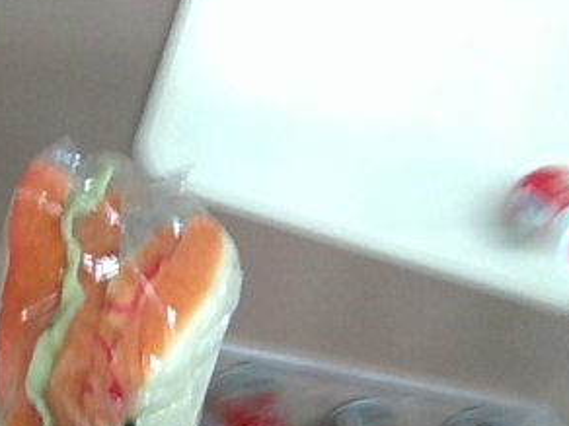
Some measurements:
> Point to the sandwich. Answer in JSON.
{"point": [104, 337]}
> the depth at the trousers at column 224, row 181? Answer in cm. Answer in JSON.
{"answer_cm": null}
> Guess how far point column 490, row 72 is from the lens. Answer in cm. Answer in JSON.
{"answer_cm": 54.8}
